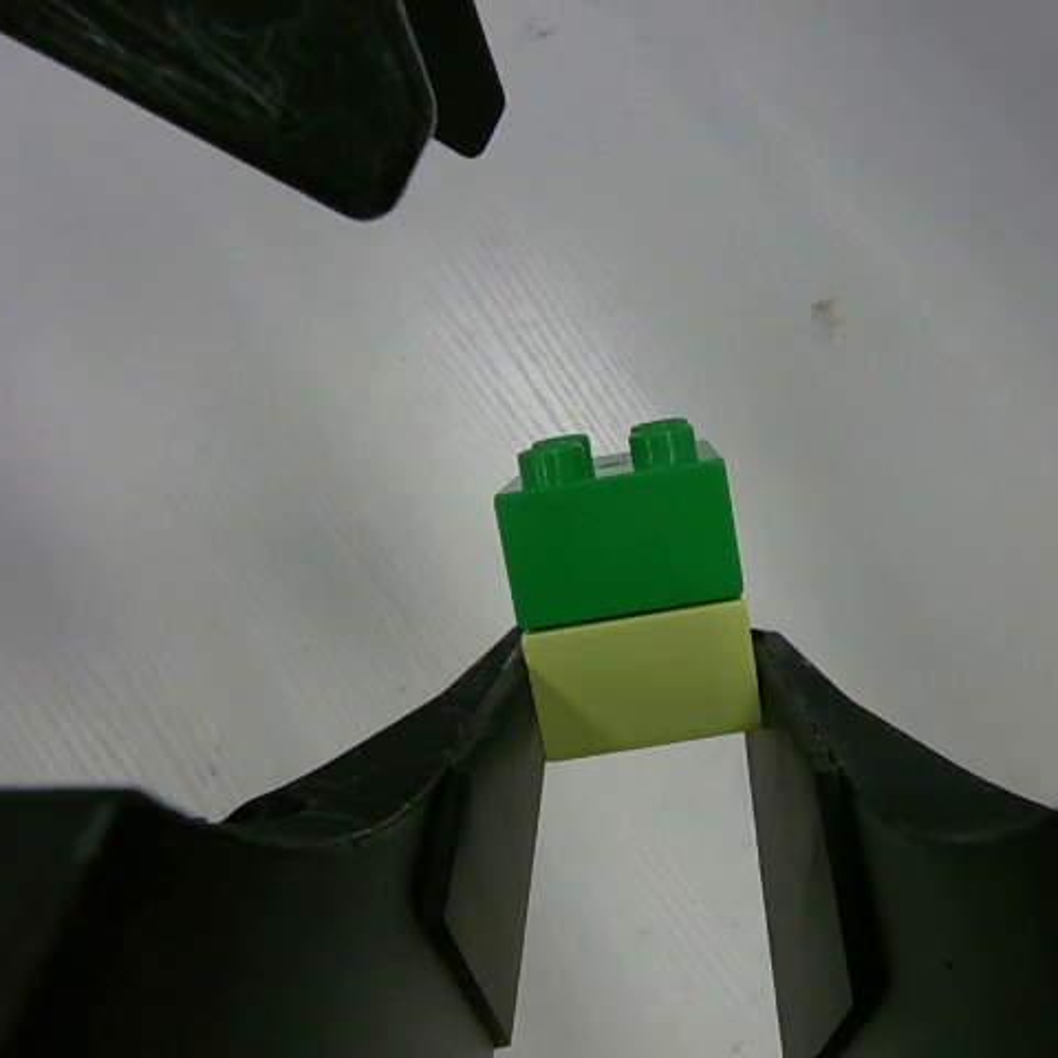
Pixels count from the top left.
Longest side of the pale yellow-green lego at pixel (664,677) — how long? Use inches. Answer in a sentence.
In real life, the pale yellow-green lego at pixel (664,677) is about 1.2 in long.

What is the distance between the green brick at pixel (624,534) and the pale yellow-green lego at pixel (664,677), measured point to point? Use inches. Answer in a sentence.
As the crow flies, the green brick at pixel (624,534) to the pale yellow-green lego at pixel (664,677) is 0.8 in.

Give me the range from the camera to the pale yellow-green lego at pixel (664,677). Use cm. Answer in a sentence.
The distance from the camera to the pale yellow-green lego at pixel (664,677) is 12.1 cm.

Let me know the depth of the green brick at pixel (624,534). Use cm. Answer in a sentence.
The distance from the camera to the green brick at pixel (624,534) is 11.7 cm.

